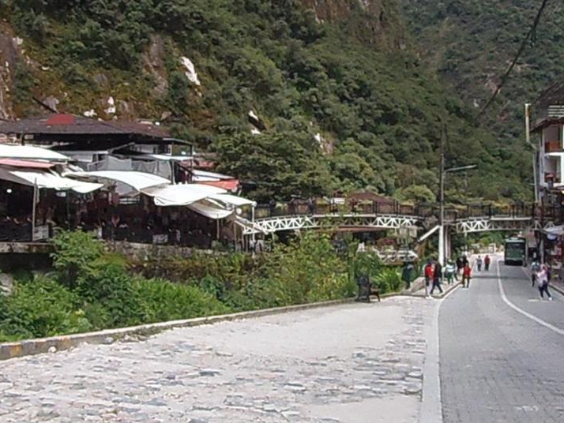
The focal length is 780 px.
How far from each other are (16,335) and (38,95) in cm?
3894

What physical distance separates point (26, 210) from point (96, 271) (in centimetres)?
830

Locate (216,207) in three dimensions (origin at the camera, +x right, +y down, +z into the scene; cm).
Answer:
(-249, -14, 2999)

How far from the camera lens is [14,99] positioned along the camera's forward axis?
149 ft

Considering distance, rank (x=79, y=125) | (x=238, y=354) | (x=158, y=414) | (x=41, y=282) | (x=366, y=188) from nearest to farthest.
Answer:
(x=158, y=414)
(x=238, y=354)
(x=41, y=282)
(x=79, y=125)
(x=366, y=188)

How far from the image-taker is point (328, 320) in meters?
18.7

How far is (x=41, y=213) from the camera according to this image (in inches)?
956

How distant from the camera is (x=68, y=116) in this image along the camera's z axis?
3467 cm

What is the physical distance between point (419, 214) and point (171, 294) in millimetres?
45312

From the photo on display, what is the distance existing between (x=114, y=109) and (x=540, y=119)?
31.0m

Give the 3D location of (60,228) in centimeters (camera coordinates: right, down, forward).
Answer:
(-598, 45, 2124)

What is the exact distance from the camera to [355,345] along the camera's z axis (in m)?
12.7

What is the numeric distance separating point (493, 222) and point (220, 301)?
1833 inches

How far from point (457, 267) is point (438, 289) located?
24.5 meters

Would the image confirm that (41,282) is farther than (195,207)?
No

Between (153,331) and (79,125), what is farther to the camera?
(79,125)

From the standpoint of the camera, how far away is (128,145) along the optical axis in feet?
105

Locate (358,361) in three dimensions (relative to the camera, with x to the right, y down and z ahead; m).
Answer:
(1.01, 1.99, 10.49)

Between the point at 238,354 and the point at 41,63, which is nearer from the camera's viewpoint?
the point at 238,354

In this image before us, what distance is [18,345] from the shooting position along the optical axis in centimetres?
947

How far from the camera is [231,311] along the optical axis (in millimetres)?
18610

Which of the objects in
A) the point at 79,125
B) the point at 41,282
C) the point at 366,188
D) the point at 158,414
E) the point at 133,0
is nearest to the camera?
the point at 158,414

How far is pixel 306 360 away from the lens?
1055 centimetres
